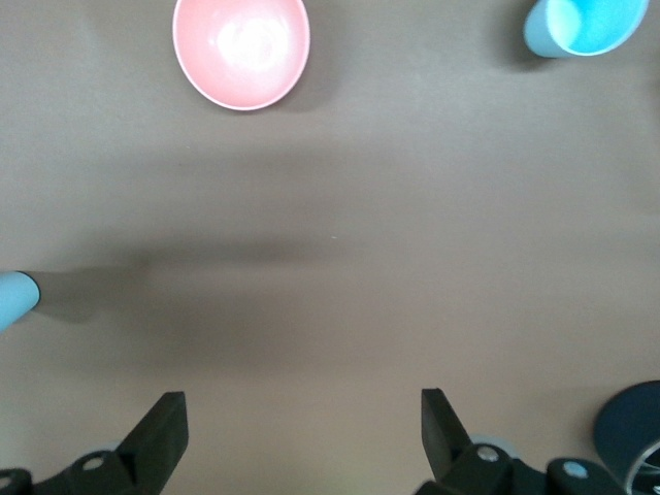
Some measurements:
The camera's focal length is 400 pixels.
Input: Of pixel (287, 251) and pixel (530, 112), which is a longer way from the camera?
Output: pixel (287, 251)
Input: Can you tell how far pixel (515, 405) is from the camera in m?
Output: about 0.547 m
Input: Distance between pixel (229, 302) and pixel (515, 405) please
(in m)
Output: about 0.416 m
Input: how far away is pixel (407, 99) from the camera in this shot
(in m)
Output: about 0.434 m
